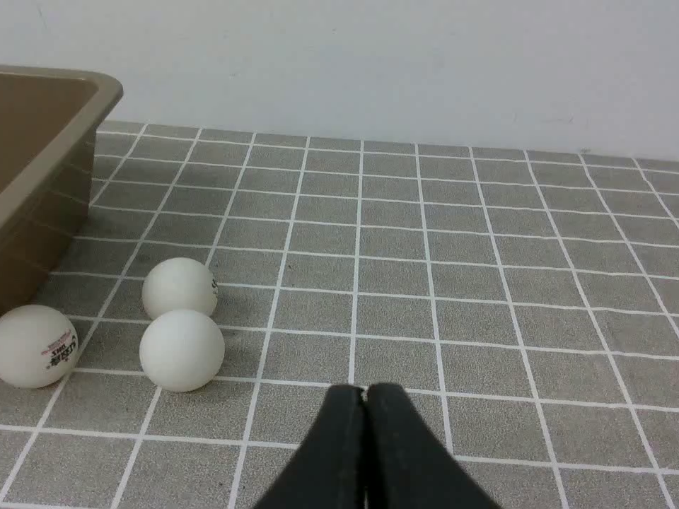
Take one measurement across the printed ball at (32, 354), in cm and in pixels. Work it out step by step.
Physical size ≈ 4.0 cm
Edge pixels: (32, 305), (32, 388)
Apparent size = 388 − 305 = 83 px
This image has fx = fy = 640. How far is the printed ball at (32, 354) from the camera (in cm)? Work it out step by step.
Distance from the camera = focal length × physical size ÷ apparent size = 640 × 4.0 ÷ 83 = 30.8 cm
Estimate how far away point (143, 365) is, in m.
0.312
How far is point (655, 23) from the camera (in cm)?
51.3
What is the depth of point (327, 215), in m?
0.474
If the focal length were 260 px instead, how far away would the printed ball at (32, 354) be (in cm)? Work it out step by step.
Distance from the camera = focal length × physical size ÷ apparent size = 260 × 4.0 ÷ 83 = 12.5 cm
